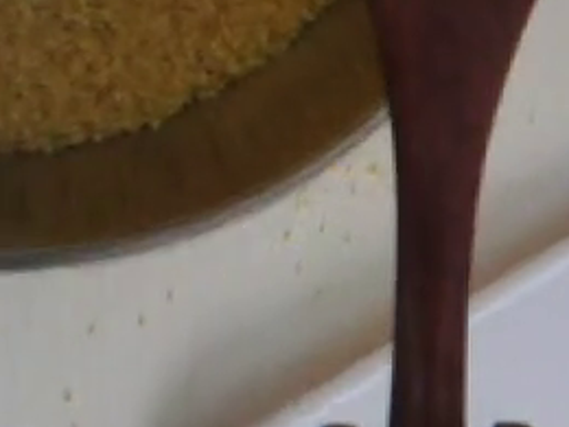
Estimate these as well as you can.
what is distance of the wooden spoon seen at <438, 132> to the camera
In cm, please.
Roughly 10.0 cm
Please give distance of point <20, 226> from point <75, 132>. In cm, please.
Roughly 2.1 cm
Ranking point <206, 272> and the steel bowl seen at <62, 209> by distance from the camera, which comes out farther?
Point <206, 272>
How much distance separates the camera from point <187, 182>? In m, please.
Roughly 0.158 m
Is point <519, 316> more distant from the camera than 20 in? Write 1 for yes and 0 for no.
0
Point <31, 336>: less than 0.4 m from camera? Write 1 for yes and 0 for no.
1
